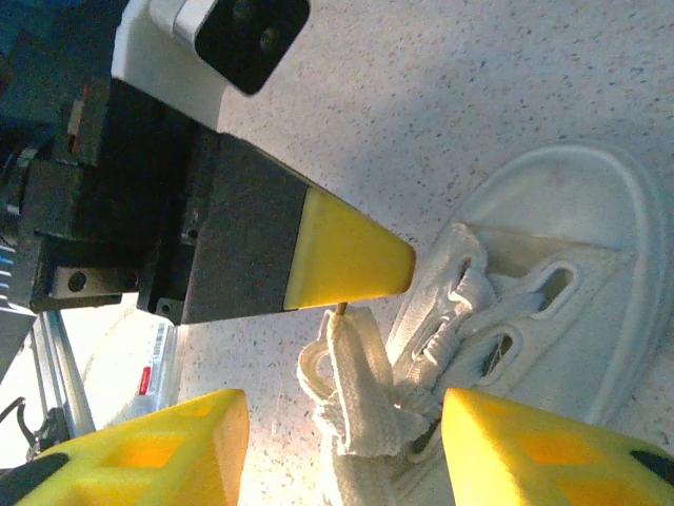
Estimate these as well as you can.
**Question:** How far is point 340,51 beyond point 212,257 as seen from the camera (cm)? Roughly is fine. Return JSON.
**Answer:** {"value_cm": 24}

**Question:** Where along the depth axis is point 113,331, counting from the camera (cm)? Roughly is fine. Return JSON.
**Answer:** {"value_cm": 46}

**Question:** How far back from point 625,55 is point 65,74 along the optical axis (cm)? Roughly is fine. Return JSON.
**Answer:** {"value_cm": 33}

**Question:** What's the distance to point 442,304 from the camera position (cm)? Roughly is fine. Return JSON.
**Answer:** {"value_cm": 17}

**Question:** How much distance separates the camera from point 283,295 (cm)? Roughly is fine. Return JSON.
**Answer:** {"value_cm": 11}

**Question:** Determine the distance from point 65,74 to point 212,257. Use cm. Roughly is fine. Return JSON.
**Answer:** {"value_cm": 58}

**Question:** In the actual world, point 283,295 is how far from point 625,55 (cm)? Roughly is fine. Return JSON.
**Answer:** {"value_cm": 22}

